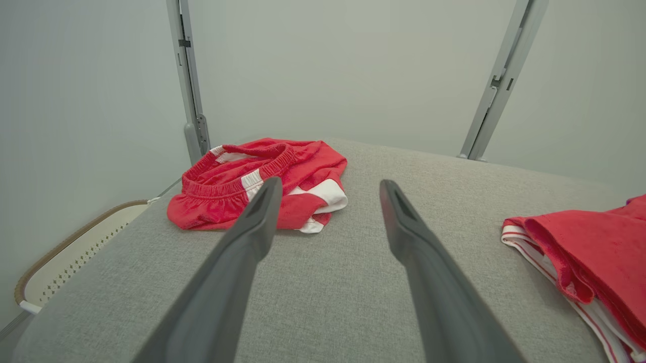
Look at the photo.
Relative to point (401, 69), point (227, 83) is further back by 115 mm.
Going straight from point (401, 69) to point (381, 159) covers 449 mm.
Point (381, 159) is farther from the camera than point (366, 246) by 179 mm.
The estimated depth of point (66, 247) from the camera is 486 mm.
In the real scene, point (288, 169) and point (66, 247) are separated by 537 mm, point to point.
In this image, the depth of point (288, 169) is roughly 319 mm.
